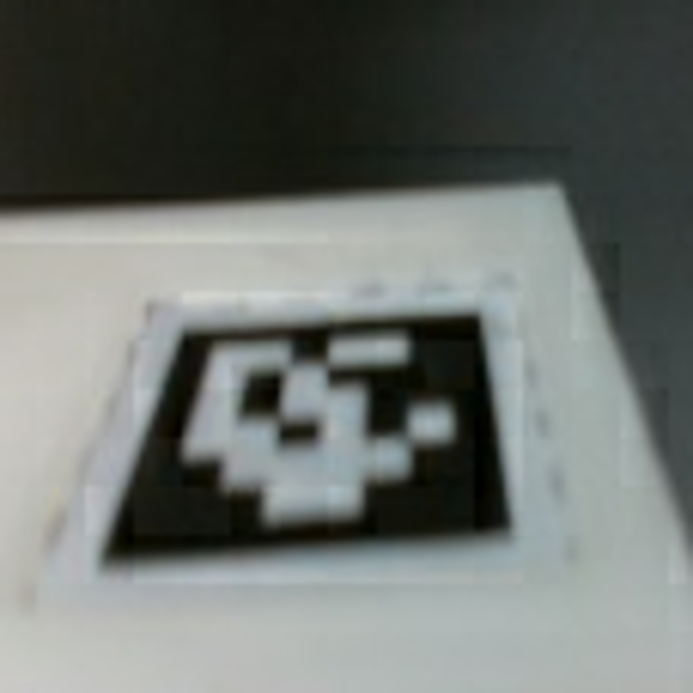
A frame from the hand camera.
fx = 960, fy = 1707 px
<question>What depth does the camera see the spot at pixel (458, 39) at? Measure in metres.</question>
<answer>0.122 m.</answer>
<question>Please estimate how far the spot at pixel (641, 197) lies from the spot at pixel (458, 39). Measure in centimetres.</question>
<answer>2.7 cm.</answer>
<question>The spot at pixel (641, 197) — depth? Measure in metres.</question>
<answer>0.125 m.</answer>
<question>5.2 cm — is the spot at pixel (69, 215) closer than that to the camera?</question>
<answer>Nope.</answer>
